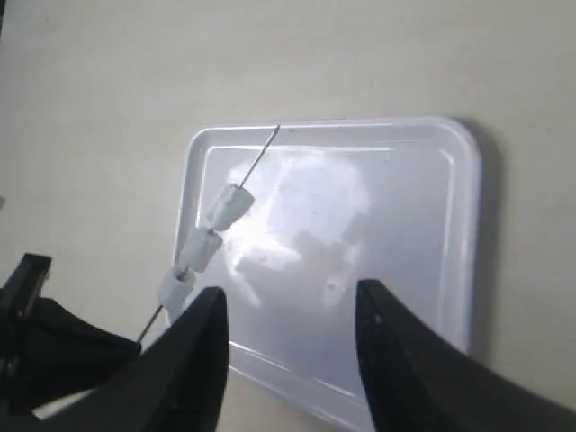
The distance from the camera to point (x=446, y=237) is 26.4 centimeters.
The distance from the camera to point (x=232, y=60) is 40.8 centimeters.
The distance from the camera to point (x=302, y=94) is 35.1 centimeters.
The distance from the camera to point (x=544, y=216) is 23.3 centimeters.
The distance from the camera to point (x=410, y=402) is 7.4 centimeters.
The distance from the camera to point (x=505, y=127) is 25.1 centimeters.
